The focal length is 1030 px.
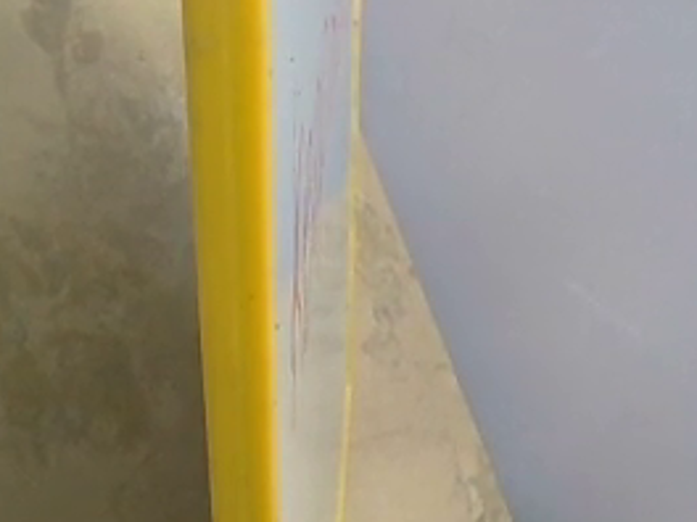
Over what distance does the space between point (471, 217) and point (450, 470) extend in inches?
7.16

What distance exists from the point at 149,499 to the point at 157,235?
116 millimetres

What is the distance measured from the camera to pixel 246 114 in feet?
0.27

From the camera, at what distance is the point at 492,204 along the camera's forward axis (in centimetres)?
67.8

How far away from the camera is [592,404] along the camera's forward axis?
2.163 feet

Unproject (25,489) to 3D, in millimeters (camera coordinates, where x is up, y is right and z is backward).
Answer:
(-65, -93, -286)

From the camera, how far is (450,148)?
68.7cm

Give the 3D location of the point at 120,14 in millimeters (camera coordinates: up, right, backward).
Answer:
(105, -98, -455)

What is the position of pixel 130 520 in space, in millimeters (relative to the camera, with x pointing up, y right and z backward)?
(-83, -70, -321)

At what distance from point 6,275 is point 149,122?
0.443ft

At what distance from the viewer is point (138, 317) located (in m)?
0.37

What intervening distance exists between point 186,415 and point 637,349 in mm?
366

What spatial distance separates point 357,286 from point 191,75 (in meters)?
0.49

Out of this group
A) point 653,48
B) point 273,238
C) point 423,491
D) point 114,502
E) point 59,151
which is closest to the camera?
point 273,238

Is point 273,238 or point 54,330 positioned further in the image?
point 54,330

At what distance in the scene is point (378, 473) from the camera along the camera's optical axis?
1.633 ft

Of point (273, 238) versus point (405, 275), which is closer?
point (273, 238)

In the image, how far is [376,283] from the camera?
594 mm

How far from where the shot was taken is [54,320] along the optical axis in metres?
0.33

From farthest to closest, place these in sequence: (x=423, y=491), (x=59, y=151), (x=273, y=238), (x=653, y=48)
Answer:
(x=653, y=48) > (x=423, y=491) > (x=59, y=151) > (x=273, y=238)

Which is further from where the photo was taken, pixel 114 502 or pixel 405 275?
pixel 405 275

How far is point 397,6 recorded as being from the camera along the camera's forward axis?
697mm

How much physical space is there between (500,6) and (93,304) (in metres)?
0.41
